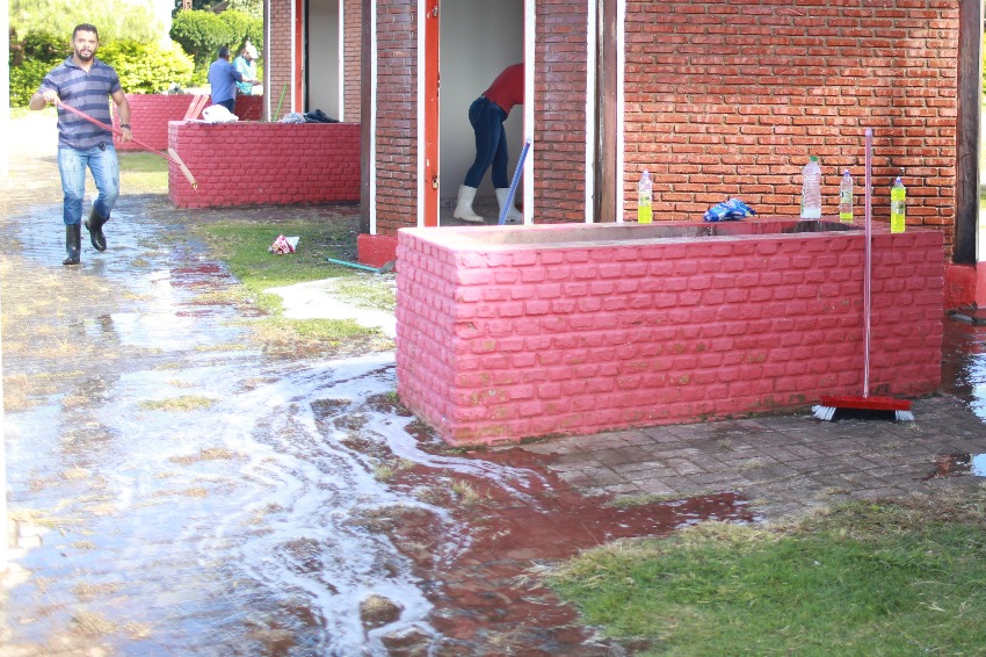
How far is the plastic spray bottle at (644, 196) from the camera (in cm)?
901.6
